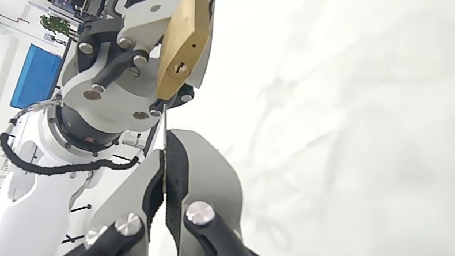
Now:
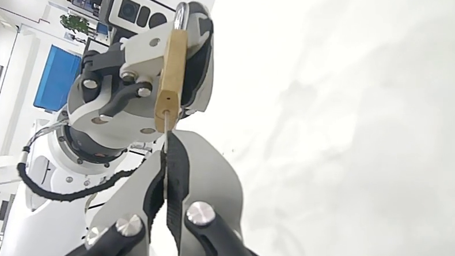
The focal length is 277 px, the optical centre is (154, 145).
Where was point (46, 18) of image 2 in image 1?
[26, 18]
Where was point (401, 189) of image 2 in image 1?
[388, 179]
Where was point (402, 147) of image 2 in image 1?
[388, 137]
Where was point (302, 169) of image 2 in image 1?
[287, 163]
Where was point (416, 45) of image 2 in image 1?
[400, 39]
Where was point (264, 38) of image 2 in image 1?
[248, 36]
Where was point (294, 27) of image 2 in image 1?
[279, 24]
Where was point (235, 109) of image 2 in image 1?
[219, 106]
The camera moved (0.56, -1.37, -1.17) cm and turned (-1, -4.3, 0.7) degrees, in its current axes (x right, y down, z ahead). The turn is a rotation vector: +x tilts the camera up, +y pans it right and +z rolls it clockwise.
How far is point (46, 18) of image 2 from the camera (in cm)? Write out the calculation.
Match in image 1: (26, 18)
Lens distortion: too large to triangulate
Estimated depth ≈ 578.2 cm
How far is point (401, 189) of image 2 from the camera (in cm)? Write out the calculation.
Match in image 1: (388, 179)
Lens distortion: too large to triangulate
Estimated depth ≈ 20.2 cm
